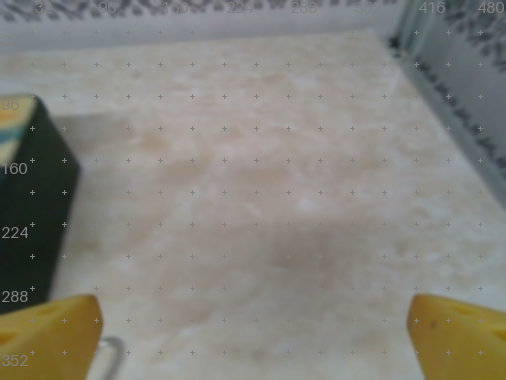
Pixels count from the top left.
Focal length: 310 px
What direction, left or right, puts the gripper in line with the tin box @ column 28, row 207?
To grasp the tin box @ column 28, row 207, the jaws have to slide left.
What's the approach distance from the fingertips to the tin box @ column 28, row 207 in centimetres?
Looking down the gripper's axis, the fingertips are behind the tin box @ column 28, row 207 by 13.2 centimeters.
